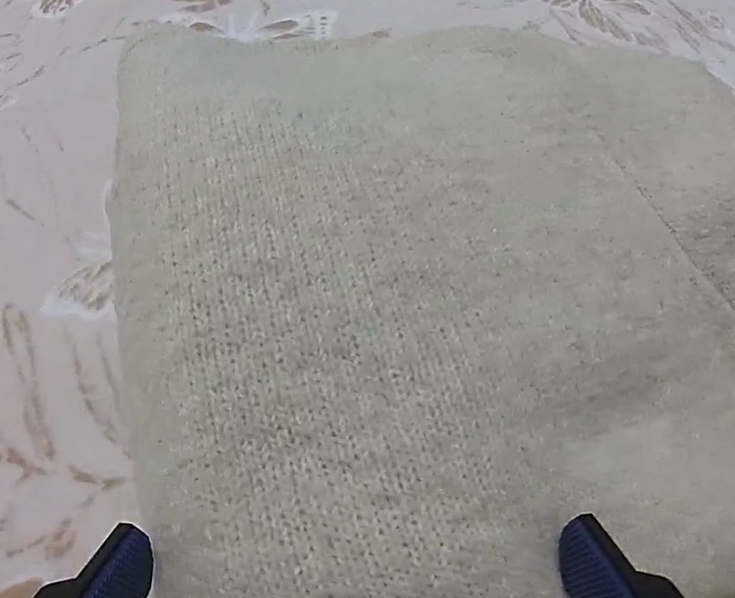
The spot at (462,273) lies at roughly 135 millimeters from the camera.
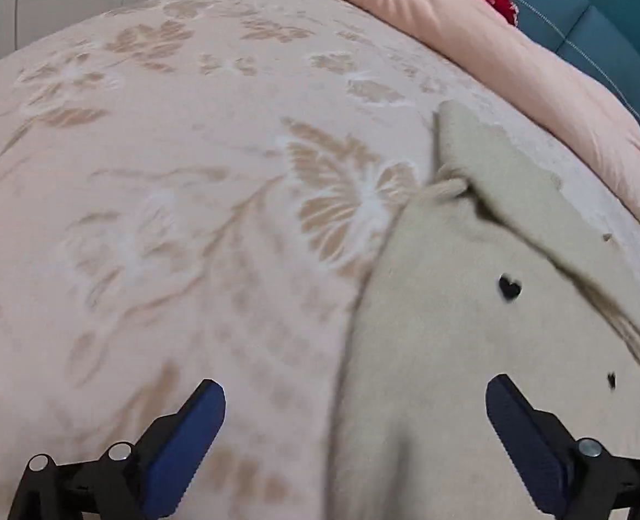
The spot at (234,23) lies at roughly 326 millimeters from the camera.
